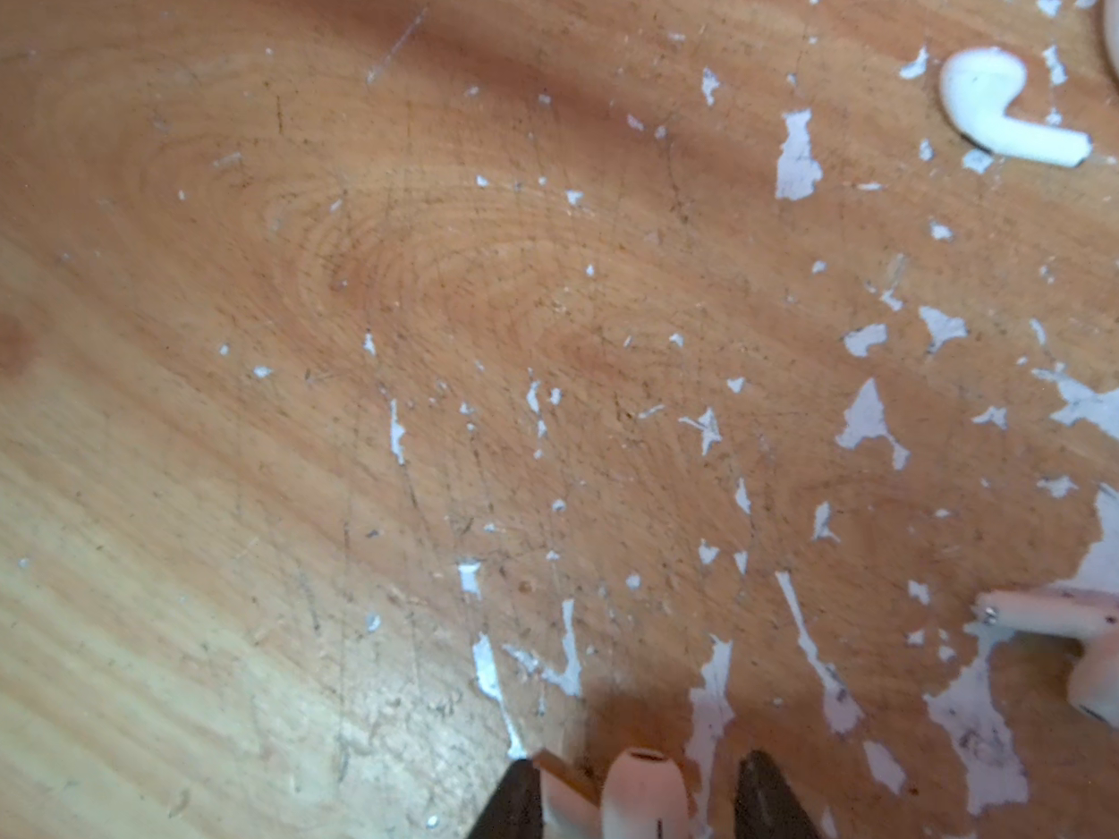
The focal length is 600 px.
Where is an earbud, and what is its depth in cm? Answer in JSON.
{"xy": [980, 73], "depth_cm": 11.7}
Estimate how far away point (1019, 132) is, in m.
0.12
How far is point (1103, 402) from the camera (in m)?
0.12
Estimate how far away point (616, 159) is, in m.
0.13
